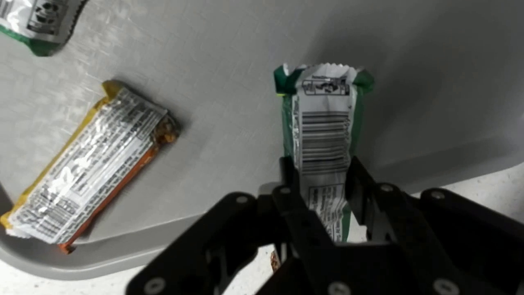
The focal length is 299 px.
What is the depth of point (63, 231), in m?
0.185
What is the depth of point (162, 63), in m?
0.182
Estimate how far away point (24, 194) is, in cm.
17.9
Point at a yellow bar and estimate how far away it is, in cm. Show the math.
Location: (86, 172)
Edges: (40, 239), (147, 100)
Size in pixels = sqrt((147 - 40)**2 + (239 - 100)**2) = 175 px
Physical size ~ 11.0 cm
Distance = focal length * physical size / size in pixels = 299 * 11.0 / 175 = 18.8 cm
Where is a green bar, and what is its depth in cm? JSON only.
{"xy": [326, 123], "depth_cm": 14.4}
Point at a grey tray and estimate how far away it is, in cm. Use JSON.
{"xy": [229, 135], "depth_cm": 20.2}
